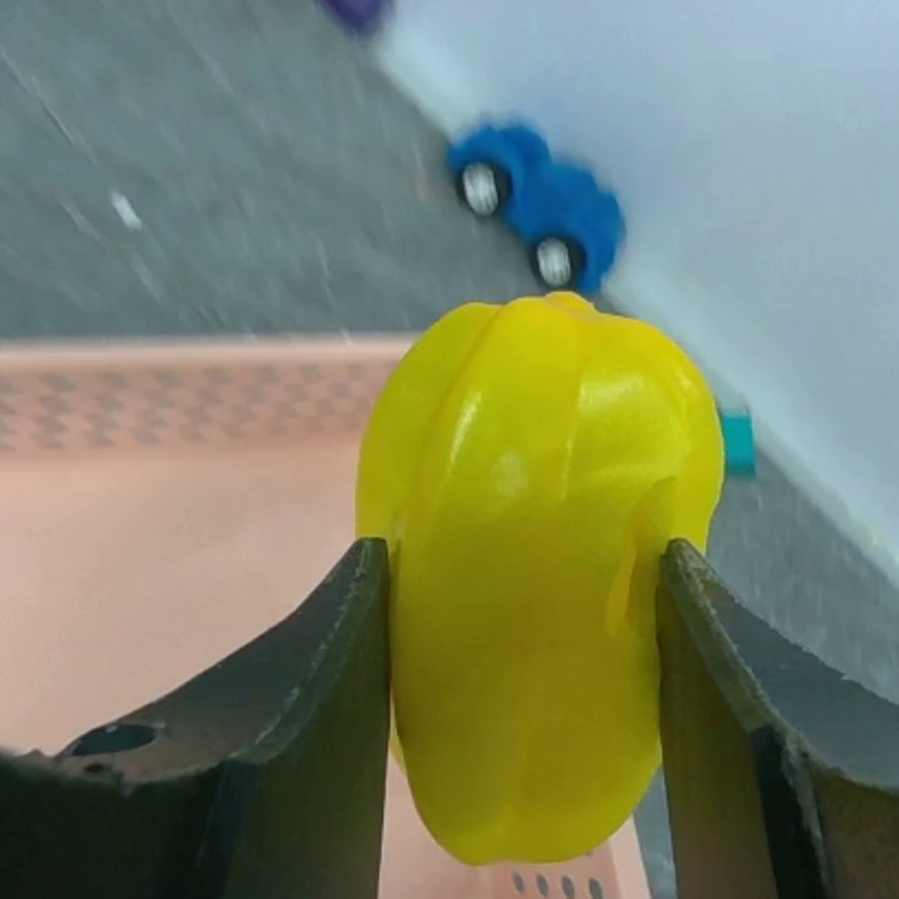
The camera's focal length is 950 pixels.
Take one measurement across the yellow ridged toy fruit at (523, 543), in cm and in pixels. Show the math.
Actual size ≈ 8.4 cm
Edges: (454, 856), (579, 298)
Apparent size = √((579 - 454)² + (856 - 298)²) = 572 px
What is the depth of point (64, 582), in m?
0.31
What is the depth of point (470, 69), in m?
0.47
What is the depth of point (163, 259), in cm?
36.6
